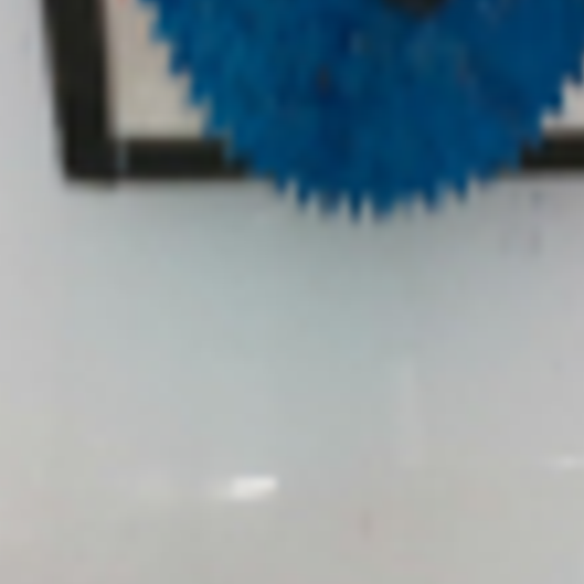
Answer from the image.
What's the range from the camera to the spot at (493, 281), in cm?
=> Approximately 31.5 centimeters
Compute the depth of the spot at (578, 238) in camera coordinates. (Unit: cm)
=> Approximately 31.3 centimeters
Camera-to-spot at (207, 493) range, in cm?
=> Approximately 34.3 centimeters
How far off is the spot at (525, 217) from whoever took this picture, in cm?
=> Approximately 31.2 centimeters
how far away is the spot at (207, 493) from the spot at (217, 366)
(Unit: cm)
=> Approximately 6.1 centimeters
